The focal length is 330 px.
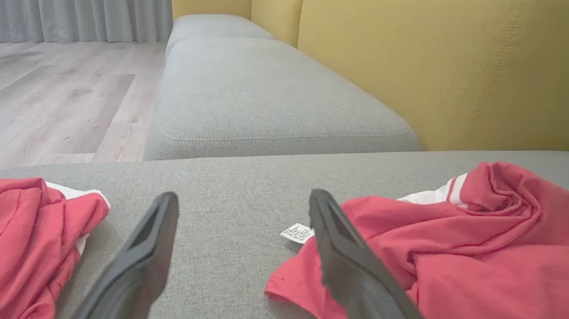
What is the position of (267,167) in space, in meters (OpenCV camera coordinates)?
(-0.023, 0.011, 0.436)

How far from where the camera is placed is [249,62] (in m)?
0.99

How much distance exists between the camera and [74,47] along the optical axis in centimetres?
294.8

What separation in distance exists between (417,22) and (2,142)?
149.1 centimetres

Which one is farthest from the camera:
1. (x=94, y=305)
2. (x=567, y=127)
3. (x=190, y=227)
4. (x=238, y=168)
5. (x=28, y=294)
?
(x=567, y=127)

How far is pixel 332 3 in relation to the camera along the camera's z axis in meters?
1.24

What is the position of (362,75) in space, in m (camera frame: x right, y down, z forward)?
(0.228, -0.249, 1.027)

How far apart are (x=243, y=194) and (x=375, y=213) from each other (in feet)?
0.52

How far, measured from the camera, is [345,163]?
0.46 m

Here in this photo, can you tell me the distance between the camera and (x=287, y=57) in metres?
1.14

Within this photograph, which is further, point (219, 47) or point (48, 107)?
point (48, 107)

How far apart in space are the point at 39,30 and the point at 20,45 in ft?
1.00

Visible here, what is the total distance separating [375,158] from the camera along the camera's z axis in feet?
1.62

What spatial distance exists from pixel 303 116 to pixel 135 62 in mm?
2354

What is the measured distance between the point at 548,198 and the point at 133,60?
112.99 inches

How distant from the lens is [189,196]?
35.1 cm

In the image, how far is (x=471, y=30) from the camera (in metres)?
0.67

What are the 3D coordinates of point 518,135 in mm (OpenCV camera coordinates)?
(448, -45, 692)

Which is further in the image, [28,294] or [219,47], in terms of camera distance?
[219,47]

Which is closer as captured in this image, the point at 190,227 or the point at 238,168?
the point at 190,227

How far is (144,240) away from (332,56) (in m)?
1.24

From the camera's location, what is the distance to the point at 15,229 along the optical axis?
0.21 metres

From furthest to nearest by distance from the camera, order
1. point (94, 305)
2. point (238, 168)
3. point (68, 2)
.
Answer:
point (68, 2) > point (238, 168) > point (94, 305)
